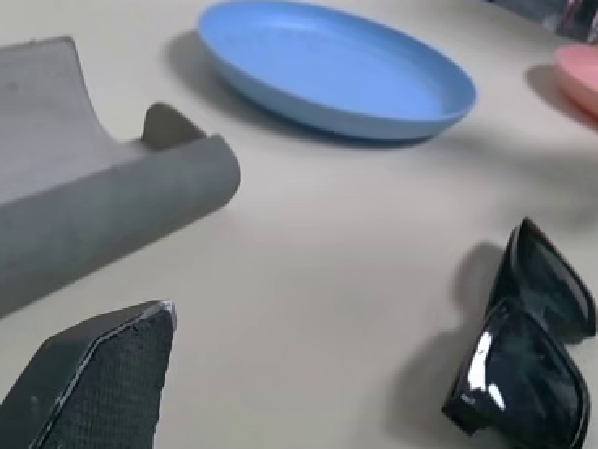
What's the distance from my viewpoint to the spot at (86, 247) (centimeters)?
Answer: It's roughly 23.0 centimeters from the lens.
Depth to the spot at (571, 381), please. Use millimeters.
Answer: The depth is 218 millimeters.
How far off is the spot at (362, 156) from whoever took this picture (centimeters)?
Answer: Close to 37.1 centimeters.
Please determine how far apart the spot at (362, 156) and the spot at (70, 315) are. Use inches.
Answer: Straight line: 7.9 inches.
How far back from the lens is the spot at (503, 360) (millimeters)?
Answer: About 214 millimeters.
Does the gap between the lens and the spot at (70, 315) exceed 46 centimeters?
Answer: No.
